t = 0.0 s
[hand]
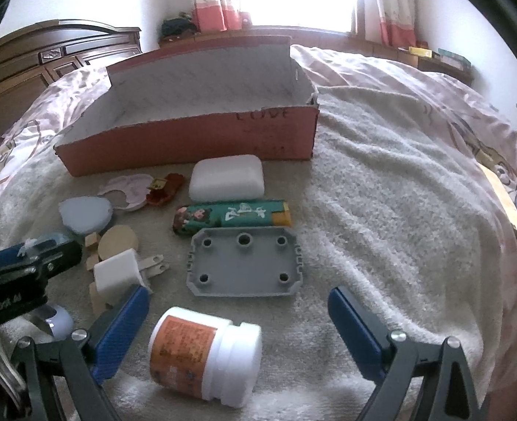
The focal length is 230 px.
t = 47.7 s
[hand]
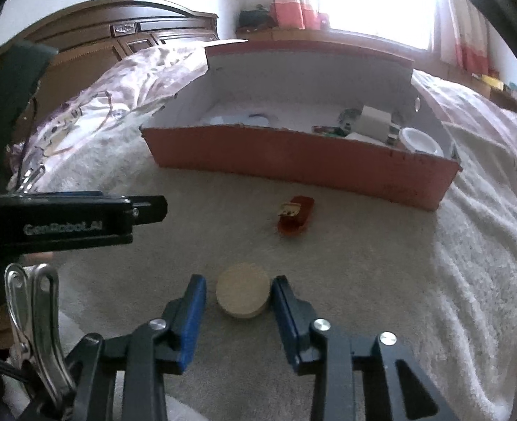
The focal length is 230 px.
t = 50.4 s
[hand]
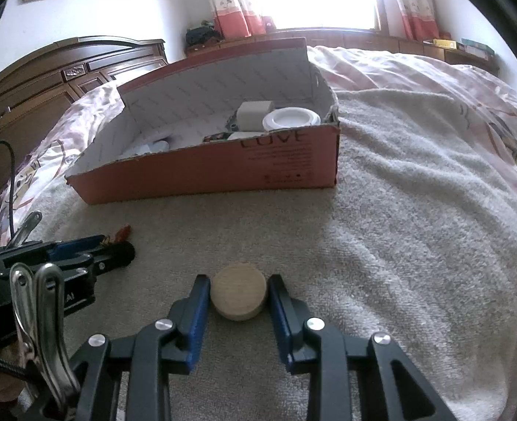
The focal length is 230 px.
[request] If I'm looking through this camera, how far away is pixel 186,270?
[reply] 5.4 inches.
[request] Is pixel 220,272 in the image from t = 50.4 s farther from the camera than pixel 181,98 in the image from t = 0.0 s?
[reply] Nope.
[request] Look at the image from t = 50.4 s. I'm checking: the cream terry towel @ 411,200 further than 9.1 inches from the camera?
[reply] Nope.
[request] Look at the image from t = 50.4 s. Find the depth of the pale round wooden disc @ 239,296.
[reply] 4.3 inches.
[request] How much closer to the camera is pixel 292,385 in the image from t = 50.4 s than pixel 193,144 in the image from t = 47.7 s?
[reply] 3.8 inches.
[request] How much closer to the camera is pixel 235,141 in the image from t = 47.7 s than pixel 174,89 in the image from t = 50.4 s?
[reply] 4.0 inches.
